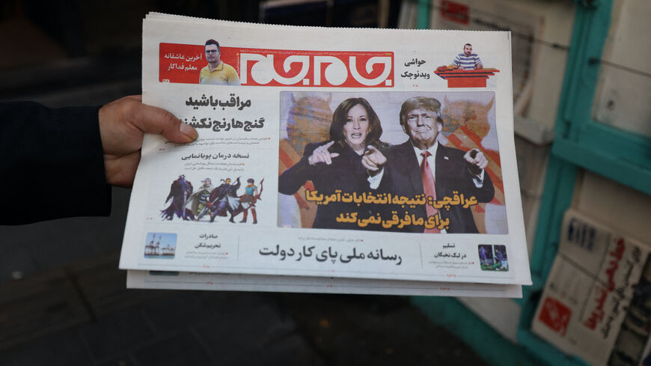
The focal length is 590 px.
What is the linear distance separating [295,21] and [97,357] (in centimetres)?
188

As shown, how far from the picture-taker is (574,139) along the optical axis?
222 cm

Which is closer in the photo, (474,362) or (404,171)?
(404,171)

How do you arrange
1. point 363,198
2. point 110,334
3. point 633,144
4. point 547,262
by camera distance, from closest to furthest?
point 363,198
point 633,144
point 547,262
point 110,334

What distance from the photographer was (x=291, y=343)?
3.05 m

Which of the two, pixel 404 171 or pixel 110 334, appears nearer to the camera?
pixel 404 171

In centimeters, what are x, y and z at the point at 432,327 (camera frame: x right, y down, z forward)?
(60, 81, 329)

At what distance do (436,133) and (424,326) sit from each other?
2.15 m

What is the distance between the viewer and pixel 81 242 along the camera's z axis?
365 centimetres

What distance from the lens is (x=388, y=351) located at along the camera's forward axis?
3.10 metres

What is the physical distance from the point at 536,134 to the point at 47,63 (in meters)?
5.08

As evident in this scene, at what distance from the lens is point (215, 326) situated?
309 cm

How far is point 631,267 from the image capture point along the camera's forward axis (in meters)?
2.12

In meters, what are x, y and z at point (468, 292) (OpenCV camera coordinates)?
(0.32, 0.24, 1.30)

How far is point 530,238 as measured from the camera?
2.58 metres

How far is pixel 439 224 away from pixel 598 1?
3.93 feet

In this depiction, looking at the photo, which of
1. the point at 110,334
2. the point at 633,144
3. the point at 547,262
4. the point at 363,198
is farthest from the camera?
the point at 110,334

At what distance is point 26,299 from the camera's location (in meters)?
3.17

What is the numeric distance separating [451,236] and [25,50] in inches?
247

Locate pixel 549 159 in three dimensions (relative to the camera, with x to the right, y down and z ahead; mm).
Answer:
(906, -97, 2381)

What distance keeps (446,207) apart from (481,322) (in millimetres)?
1869

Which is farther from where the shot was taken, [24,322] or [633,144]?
[24,322]

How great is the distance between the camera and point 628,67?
197 centimetres
